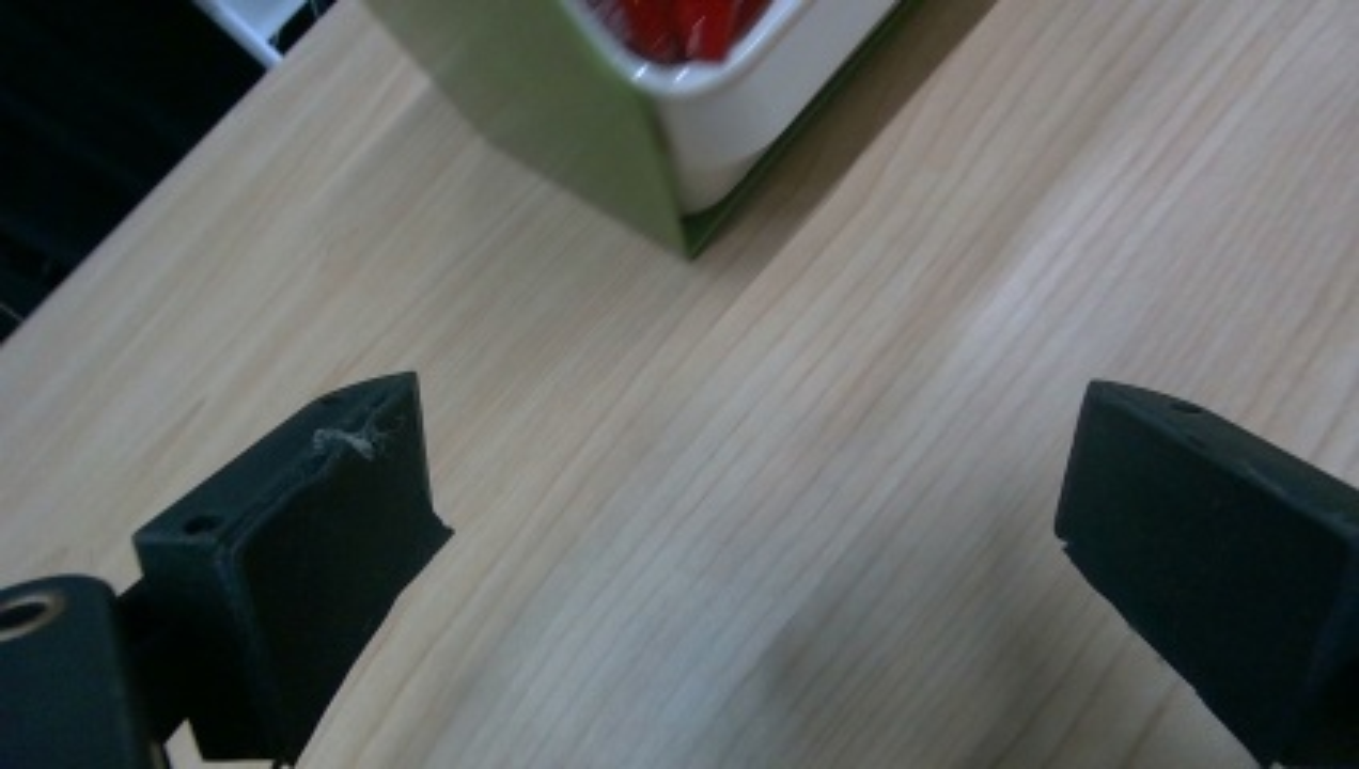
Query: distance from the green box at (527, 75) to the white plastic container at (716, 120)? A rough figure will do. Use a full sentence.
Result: The real-world distance between the green box at (527, 75) and the white plastic container at (716, 120) is approximately 5 centimeters.
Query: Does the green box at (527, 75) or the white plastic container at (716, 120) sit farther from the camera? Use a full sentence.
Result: Of the two, the green box at (527, 75) and the white plastic container at (716, 120), the farther is the green box.
